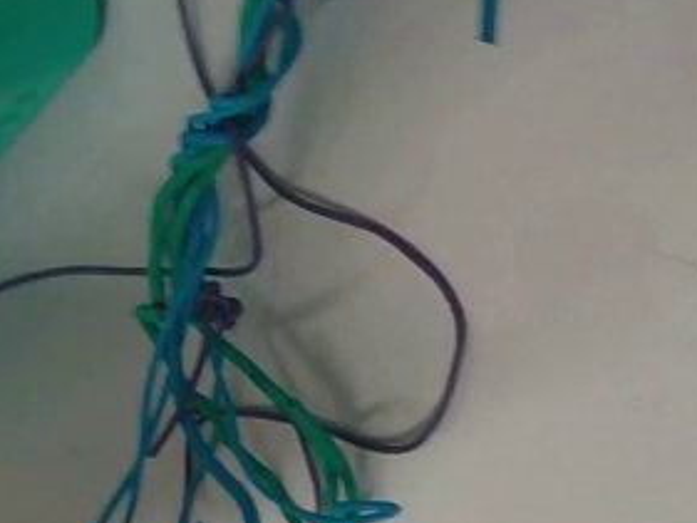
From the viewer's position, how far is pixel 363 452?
21.7 centimetres

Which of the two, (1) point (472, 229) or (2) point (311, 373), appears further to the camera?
(2) point (311, 373)

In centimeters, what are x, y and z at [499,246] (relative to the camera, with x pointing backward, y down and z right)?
(-17.8, -0.3, 2.8)

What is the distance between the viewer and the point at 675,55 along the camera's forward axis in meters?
0.15

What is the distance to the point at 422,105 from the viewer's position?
0.18 metres

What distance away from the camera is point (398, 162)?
0.619ft

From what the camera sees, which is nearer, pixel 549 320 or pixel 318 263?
pixel 549 320

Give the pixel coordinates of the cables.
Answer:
[231, 209]

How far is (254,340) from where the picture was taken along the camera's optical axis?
23.0cm

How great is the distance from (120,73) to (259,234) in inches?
2.06

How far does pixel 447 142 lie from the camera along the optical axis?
18.0 cm

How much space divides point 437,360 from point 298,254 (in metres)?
0.04

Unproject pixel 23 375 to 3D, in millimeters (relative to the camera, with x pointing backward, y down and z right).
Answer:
(-301, 34, -95)

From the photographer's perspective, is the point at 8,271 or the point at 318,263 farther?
the point at 8,271

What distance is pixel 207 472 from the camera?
25.1 cm

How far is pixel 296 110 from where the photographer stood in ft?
0.66

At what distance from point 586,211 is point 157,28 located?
109mm

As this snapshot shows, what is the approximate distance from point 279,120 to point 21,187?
10.1 cm
